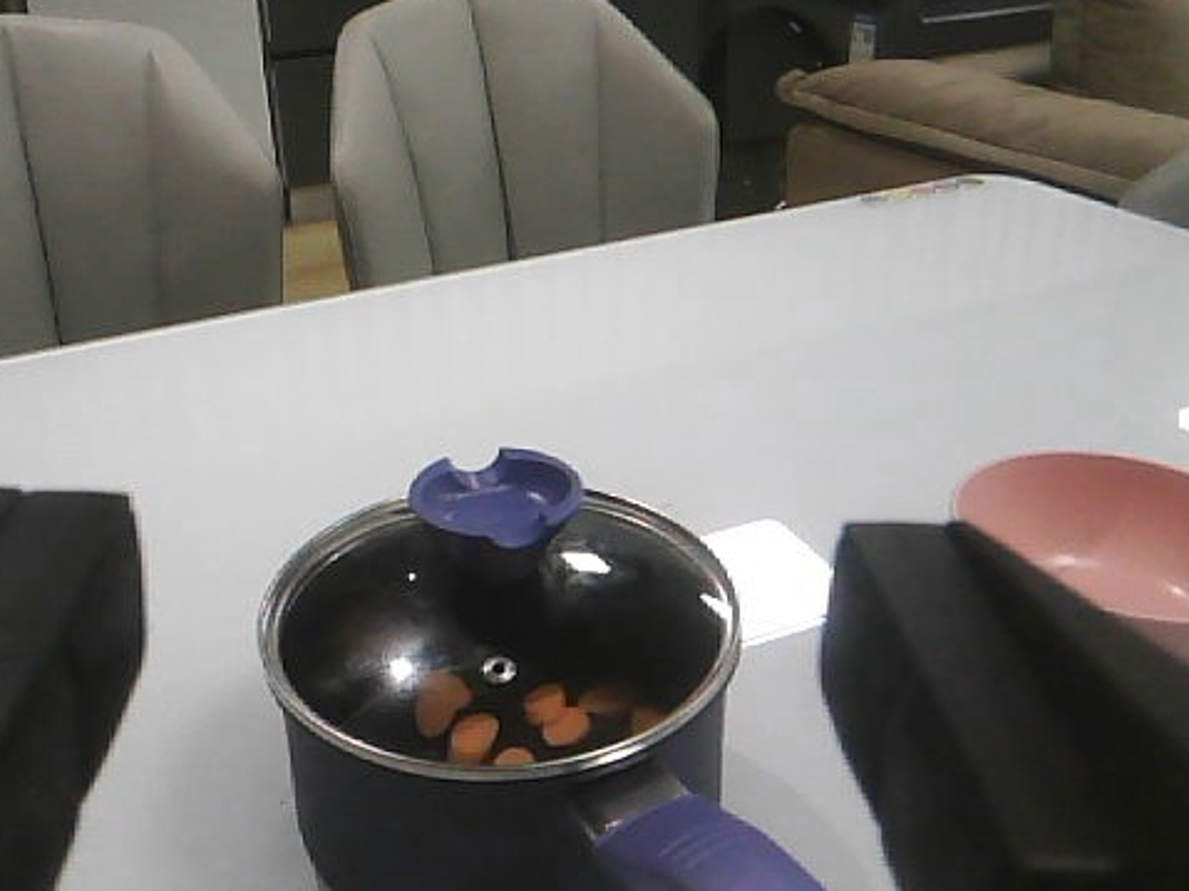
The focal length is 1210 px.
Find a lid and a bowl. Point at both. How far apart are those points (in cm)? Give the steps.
Lid: pixel (433, 663), depth ≈ 40.5 cm
Bowl: pixel (1165, 547), depth ≈ 55.2 cm
Offset across the image ≈ 32.3 cm
Depth offset = 55.2 - 40.5 = 14.7 cm
Distance = √(offset across the image² + depth offset²) = √(32.3² + 14.7²) = 35.5 cm
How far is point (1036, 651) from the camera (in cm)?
8.6
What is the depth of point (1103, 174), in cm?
148.6
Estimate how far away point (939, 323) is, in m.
0.86
